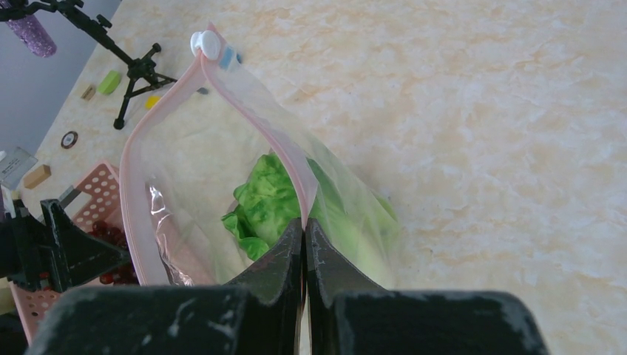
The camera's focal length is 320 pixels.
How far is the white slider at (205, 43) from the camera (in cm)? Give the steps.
Physical size ≈ 1.6 cm
Endpoints: (191, 39), (220, 48)
Apparent size = √((220 - 191)² + (48 - 39)²) = 30 px
Distance = focal length × physical size / apparent size = 320 × 1.6 / 30 = 17.1 cm
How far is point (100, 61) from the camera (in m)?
0.708
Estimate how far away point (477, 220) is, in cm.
38.3
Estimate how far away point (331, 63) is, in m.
0.527
